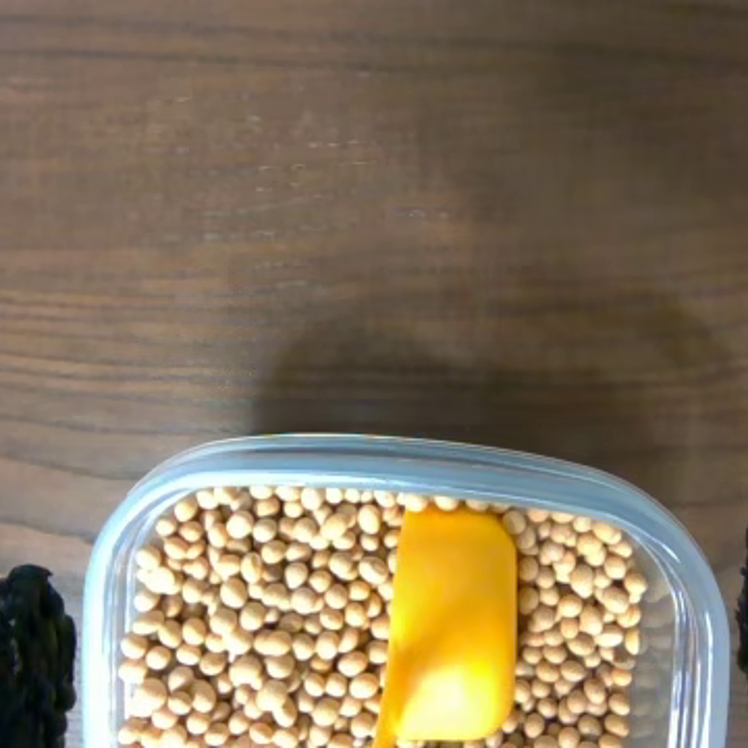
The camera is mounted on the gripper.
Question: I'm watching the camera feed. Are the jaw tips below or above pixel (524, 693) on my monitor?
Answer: Above.

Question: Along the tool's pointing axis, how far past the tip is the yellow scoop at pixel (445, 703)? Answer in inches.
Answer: 1.6in.

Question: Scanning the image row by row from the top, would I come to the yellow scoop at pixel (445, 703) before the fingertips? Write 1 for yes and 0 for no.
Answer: 0.

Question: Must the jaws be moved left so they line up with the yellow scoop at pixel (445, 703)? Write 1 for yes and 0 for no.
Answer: 0

